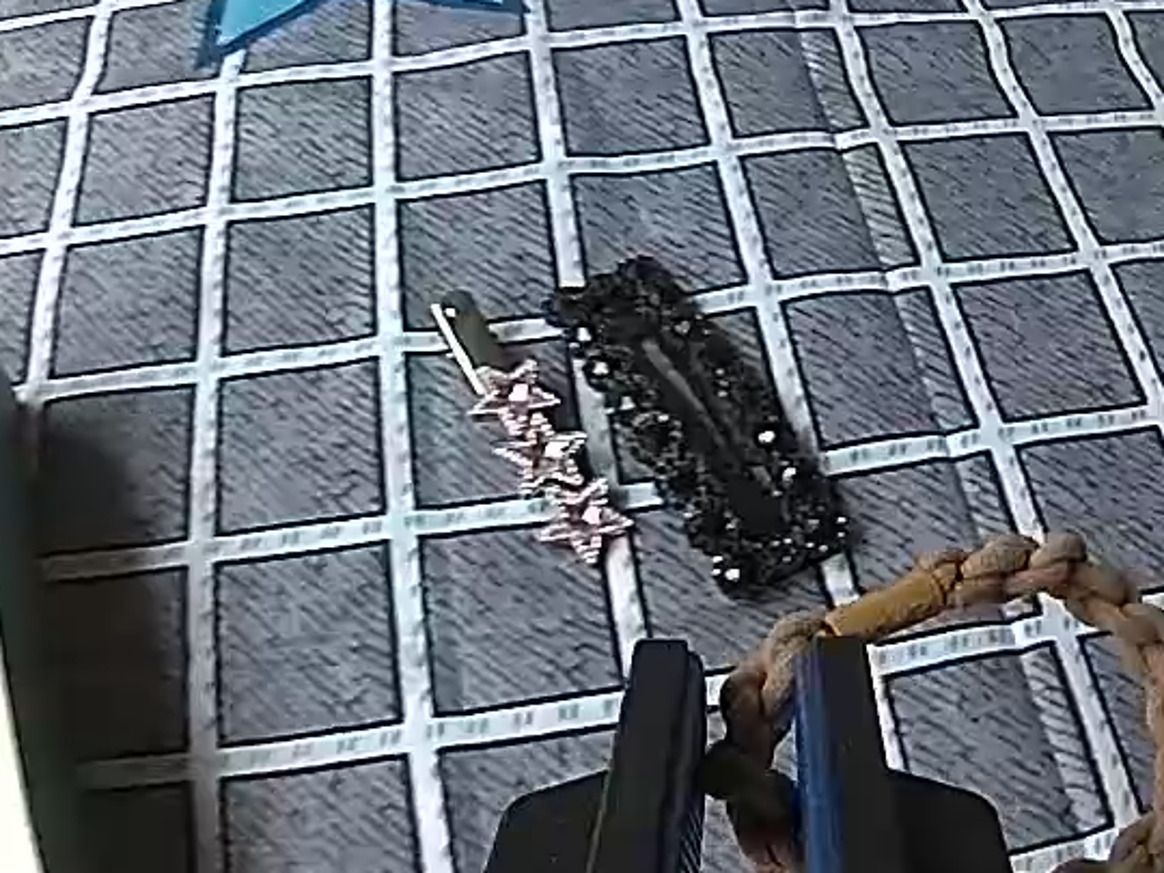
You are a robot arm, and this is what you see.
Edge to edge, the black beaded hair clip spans 3.2 centimetres.
